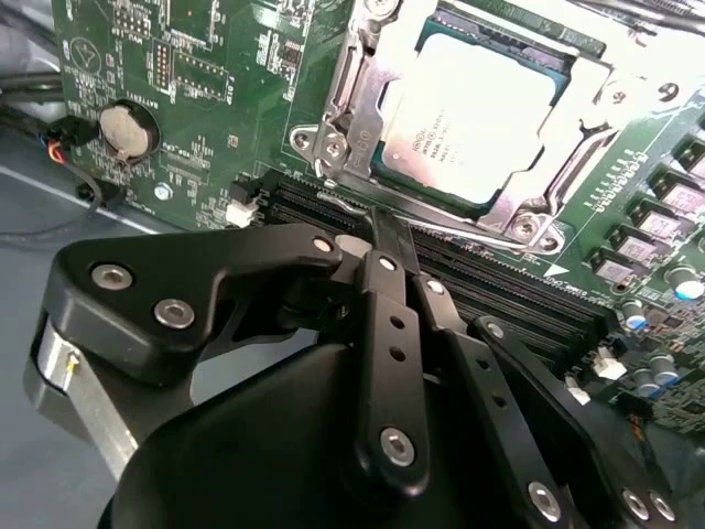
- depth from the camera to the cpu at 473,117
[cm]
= 12.8
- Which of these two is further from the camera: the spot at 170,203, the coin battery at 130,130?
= spot at 170,203
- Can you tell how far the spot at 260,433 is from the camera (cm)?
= 6.6
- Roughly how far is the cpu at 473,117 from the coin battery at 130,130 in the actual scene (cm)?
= 12.5
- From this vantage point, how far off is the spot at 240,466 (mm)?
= 60
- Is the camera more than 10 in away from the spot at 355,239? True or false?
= False.
